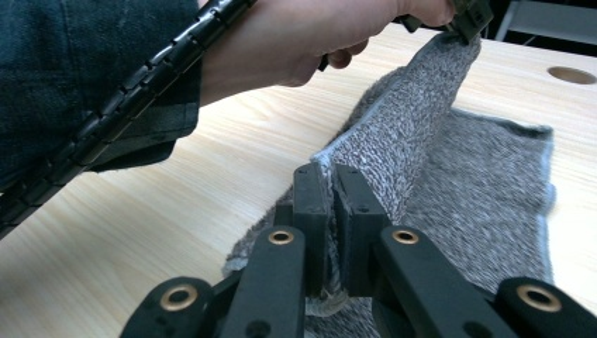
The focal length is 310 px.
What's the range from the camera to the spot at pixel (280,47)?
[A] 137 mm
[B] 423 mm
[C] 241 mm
A
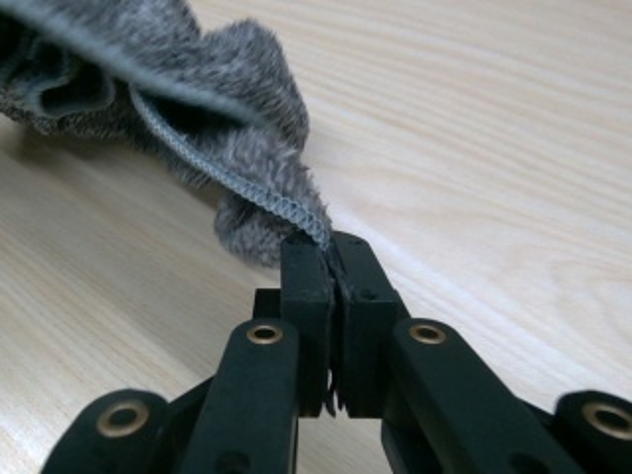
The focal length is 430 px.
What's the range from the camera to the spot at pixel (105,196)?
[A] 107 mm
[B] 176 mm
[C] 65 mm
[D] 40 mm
B
